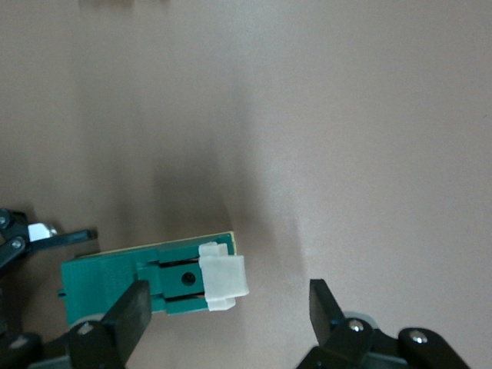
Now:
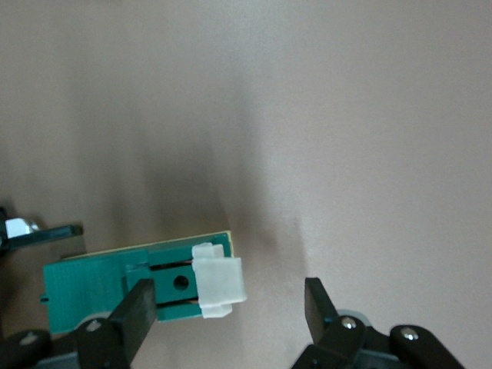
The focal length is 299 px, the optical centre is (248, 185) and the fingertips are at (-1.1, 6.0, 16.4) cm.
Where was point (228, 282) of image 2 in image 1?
[232, 277]
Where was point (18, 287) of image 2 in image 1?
[38, 284]
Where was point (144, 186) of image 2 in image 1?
[152, 189]
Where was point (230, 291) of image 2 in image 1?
[233, 286]
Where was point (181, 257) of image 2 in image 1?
[188, 255]
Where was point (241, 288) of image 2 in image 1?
[244, 283]
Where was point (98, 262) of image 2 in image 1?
[110, 260]
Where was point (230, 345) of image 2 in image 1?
[233, 338]
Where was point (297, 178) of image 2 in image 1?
[295, 182]
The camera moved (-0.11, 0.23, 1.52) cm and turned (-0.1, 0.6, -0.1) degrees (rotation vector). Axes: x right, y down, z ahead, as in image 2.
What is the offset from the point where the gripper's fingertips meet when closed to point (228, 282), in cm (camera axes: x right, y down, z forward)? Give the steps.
Same point in image 1: (232, 277)
Lens distortion: small
With the camera's turn undone = (232, 277) rotated by (0.1, -0.6, 0.1) degrees = (229, 276)
Shift in y = 276 - 282 = -6 px, too small to triangulate
Depth ≈ 15.8 cm
Right of the camera = (x - centre x) · depth / focal length = (228 - 248) · 15.8 / 299 = -1.1 cm
Down from the camera = (y - centre y) · depth / focal length = (282 - 185) · 15.8 / 299 = 5.1 cm
From the fingertips = (right, down, depth) - fingertips = (-1.1, 5.1, 15.8) - (-1.1, 6.0, 16.4) = (0.0, -0.9, -0.6) cm
Between the fingers? yes
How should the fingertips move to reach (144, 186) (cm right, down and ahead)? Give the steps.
Same point in image 1: (152, 189)
Lens distortion: small
With the camera's turn undone = (152, 189) rotated by (0.1, -0.6, 0.1) degrees = (149, 188)
Shift in x = 149 - 144 = 5 px, too small to triangulate
Depth ≈ 22.2 cm
Right of the camera = (x - centre x) · depth / focal length = (144 - 248) · 22.2 / 299 = -7.7 cm
Down from the camera = (y - centre y) · depth / focal length = (186 - 185) · 22.2 / 299 = 0.1 cm
From the fingertips = (right, down, depth) - fingertips = (-7.7, 0.1, 22.2) - (-1.1, 6.0, 16.4) = (-6.6, -5.9, 5.8) cm
Between the fingers? no
